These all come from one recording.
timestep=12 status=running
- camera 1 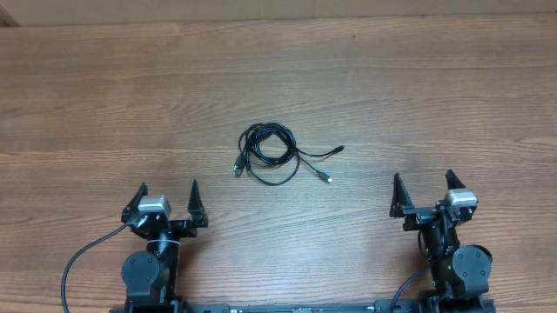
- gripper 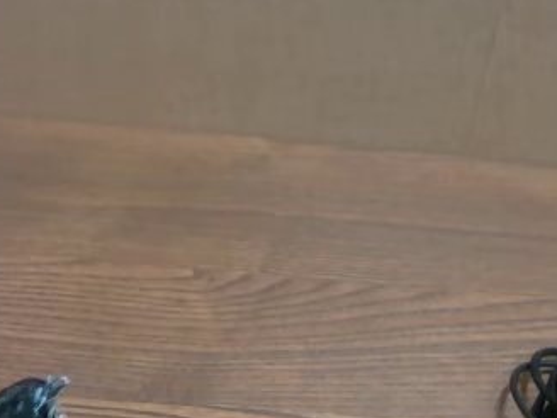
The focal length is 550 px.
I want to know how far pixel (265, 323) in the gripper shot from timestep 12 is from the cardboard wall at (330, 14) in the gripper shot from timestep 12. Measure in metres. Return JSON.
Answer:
{"estimate_m": 0.336}
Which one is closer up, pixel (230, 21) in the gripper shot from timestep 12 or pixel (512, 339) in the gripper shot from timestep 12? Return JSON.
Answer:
{"estimate": "pixel (512, 339) in the gripper shot from timestep 12"}
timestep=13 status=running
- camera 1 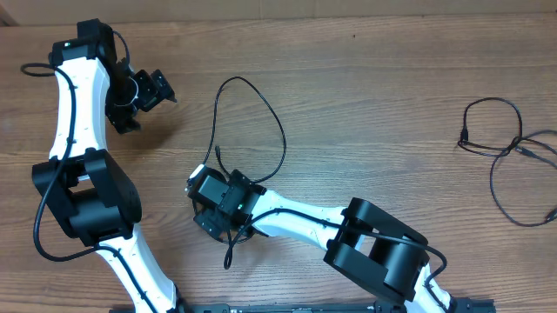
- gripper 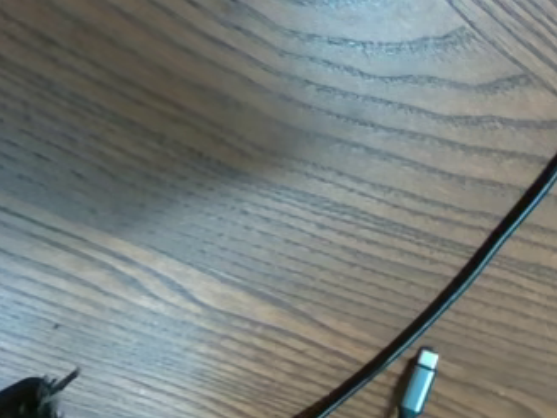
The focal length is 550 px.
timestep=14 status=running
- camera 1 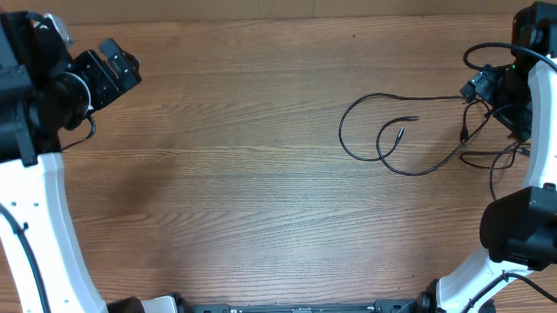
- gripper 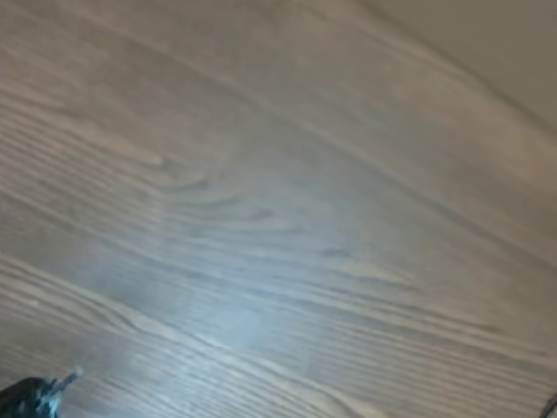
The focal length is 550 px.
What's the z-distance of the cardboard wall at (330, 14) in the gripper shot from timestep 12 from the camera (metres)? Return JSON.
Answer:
{"estimate_m": 0.551}
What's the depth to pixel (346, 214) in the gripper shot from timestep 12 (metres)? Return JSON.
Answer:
{"estimate_m": 0.482}
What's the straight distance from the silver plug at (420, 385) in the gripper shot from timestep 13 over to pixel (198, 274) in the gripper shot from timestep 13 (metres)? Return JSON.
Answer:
{"estimate_m": 0.115}
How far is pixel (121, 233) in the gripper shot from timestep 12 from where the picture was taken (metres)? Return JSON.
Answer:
{"estimate_m": 0.443}
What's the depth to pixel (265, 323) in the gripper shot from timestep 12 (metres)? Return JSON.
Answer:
{"estimate_m": 0.358}
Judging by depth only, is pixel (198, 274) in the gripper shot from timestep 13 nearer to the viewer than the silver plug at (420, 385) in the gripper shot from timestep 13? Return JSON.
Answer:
{"estimate": true}
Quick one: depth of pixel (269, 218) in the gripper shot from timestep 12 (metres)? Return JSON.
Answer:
{"estimate_m": 0.471}
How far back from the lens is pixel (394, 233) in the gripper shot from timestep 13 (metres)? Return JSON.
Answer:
{"estimate_m": 0.212}
